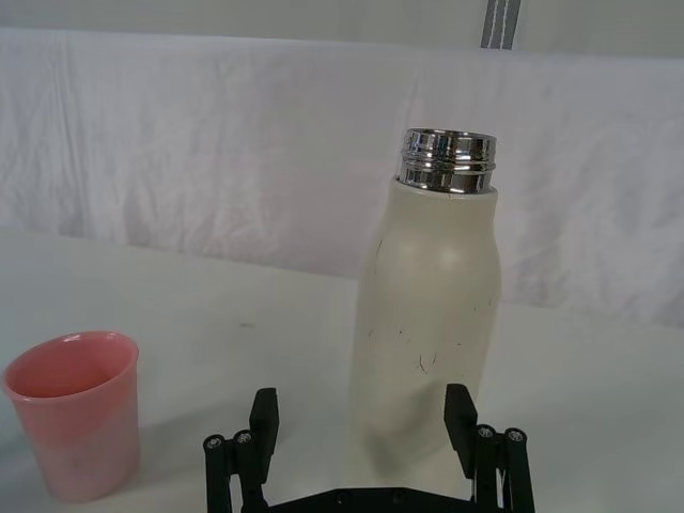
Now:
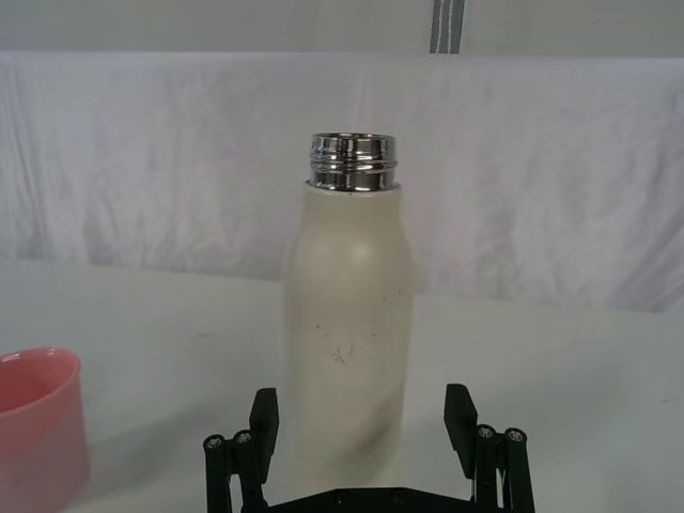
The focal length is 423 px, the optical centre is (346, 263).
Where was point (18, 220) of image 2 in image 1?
[61, 198]
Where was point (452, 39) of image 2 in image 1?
[506, 34]
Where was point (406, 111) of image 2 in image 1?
[459, 108]
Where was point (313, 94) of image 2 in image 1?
[364, 86]
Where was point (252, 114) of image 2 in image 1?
[300, 104]
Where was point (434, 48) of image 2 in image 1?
[486, 43]
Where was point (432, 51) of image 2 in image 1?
[483, 46]
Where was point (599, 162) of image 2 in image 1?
[659, 171]
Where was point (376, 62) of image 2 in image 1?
[431, 56]
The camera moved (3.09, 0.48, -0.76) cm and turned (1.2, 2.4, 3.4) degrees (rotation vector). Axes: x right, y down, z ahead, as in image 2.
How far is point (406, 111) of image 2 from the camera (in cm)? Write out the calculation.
Match in image 1: (459, 108)
Lens distortion: small
Without the rotation = (459, 108) rotated by (-1.2, -2.4, -3.4) degrees = (431, 114)
Disparity in x = 431 - 406 = 25 px
Pixels from centre = 431 - 346 = 85 px
Depth = (focal length * move right - pixels from centre * move ahead) / disparity = (423 * 3.09 - 85 * (-0.76)) / 25 = (1307.07 - (-64.6)) / 25 = 1371.67 / 25 = 54.9 cm
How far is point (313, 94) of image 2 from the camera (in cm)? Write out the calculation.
Match in image 1: (364, 86)
Lens distortion: small
Without the rotation = (364, 86) rotated by (-1.2, -2.4, -3.4) degrees = (336, 96)
Disparity in x = 336 - 313 = 23 px
Pixels from centre = 336 - 346 = -10 px
Depth = (focal length * move right - pixels from centre * move ahead) / disparity = (423 * 3.09 - (-10) * (-0.76)) / 23 = (1307.07 - 7.6) / 23 = 1299.47 / 23 = 56.5 cm
